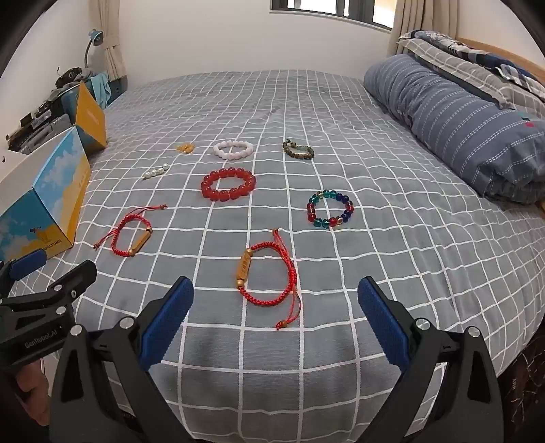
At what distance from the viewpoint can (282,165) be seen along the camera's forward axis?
0.33m

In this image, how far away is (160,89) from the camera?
2.735 ft

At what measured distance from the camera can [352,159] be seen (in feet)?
1.20

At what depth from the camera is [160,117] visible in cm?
58.1

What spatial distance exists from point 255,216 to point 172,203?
11.8cm

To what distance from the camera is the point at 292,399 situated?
117 mm

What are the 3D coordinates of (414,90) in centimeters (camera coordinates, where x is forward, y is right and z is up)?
(47.9, 44.7, 43.1)

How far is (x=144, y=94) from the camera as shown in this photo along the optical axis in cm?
82.0

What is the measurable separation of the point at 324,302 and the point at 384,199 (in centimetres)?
18.9

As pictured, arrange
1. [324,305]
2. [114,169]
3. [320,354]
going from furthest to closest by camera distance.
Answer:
[114,169] > [324,305] > [320,354]

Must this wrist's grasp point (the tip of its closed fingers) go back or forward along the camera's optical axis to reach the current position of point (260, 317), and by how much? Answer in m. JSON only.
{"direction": "forward", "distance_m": 0.035}

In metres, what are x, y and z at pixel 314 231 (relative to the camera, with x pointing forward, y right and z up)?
(0.239, 0.042, -0.011)

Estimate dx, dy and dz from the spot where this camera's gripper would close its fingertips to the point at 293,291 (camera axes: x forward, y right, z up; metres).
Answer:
(0.056, 0.013, -0.027)

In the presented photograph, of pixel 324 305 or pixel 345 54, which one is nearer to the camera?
pixel 324 305

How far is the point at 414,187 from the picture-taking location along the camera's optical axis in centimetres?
30.3

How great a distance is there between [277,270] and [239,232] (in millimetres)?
64

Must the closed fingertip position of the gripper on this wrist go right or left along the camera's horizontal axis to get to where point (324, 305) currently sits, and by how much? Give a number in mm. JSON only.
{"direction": "right", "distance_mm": 41}

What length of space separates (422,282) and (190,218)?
0.932ft

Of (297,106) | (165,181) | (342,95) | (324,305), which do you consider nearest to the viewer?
(324,305)

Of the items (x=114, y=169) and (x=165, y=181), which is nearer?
(x=165, y=181)

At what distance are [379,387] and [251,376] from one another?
0.11m

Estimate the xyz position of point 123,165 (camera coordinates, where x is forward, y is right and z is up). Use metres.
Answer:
(0.335, -0.319, 0.117)

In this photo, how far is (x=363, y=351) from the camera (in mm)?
143

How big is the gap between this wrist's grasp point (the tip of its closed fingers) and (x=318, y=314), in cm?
7.0

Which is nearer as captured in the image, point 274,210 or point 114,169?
point 274,210

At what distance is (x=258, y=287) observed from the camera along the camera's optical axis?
0.611 feet

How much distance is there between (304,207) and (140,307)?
220 mm
